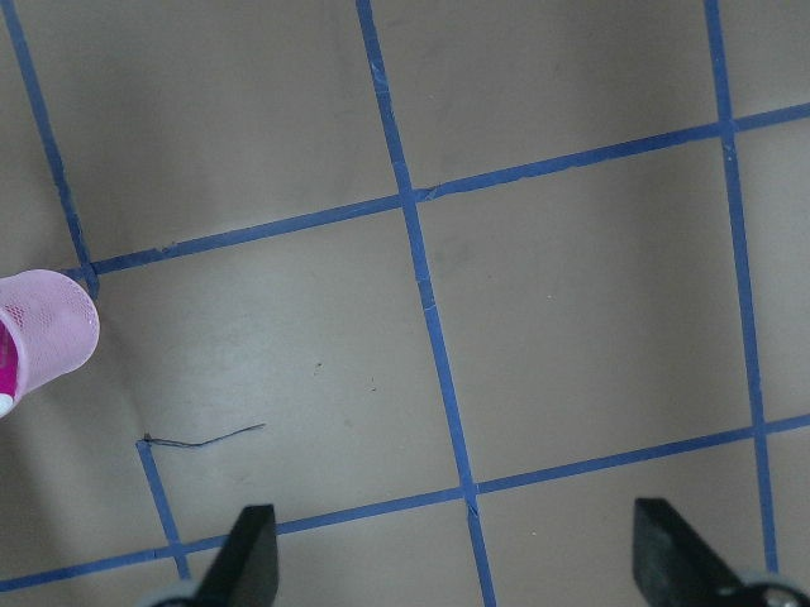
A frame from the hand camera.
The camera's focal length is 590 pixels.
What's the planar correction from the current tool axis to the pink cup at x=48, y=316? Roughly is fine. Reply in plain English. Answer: In the wrist camera view, aligning the jaws with the pink cup at x=48, y=316 takes a move of 250 millimeters to the left and 24 millimeters up.
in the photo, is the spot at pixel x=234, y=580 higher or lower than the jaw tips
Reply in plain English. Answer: The spot at pixel x=234, y=580 is lower in the photo.
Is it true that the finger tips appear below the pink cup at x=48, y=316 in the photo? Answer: Yes.
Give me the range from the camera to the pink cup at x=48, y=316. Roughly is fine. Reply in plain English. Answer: Measured from the camera, the pink cup at x=48, y=316 is 388 millimeters away.
